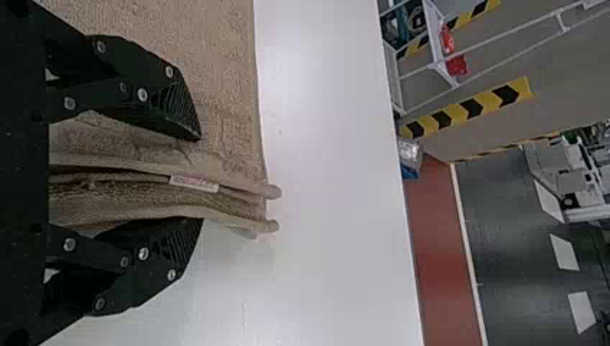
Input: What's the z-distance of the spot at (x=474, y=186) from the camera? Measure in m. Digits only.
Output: 3.199
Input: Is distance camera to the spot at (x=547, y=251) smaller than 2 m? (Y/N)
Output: N
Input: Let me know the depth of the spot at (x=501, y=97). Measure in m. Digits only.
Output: 1.786
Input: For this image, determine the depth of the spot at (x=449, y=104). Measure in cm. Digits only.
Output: 198.6
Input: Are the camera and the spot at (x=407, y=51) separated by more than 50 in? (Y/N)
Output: Y
